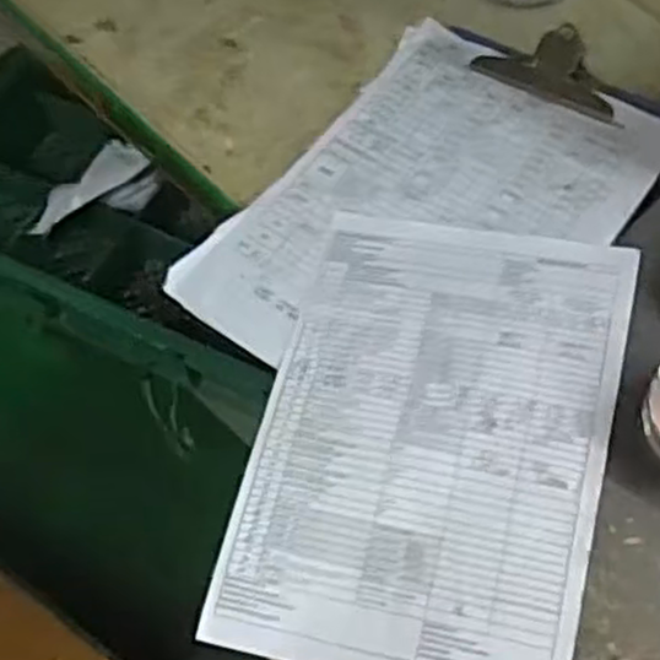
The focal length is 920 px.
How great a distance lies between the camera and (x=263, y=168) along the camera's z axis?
0.707 m

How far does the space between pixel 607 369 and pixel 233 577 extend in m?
0.257

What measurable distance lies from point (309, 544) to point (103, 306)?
43.2 centimetres

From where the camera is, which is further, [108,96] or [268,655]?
[108,96]

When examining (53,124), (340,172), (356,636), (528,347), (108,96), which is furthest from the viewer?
(53,124)

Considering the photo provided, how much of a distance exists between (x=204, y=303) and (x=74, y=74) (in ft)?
0.895

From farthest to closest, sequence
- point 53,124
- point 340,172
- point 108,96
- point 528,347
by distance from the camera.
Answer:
point 53,124 > point 108,96 > point 340,172 > point 528,347

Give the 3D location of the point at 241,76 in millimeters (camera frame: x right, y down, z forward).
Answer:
(-69, -200, 744)

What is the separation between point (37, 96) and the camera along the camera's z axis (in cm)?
98.0

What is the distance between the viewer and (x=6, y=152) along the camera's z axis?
974 mm

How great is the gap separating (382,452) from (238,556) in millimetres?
104

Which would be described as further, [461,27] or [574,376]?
[461,27]

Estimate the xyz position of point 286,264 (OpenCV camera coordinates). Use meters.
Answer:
(-0.029, -0.045, 0.642)

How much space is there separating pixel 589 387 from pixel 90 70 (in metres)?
0.474

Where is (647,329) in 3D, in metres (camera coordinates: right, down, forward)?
(0.205, -0.001, 0.579)

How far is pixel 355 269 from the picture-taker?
627 mm

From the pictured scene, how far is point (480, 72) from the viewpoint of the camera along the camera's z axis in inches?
27.43

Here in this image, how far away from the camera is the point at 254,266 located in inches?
25.40

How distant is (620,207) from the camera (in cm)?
61.3

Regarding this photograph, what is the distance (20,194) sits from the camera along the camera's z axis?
0.968 metres

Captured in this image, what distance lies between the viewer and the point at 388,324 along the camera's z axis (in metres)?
0.600

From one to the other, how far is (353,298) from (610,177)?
0.648ft
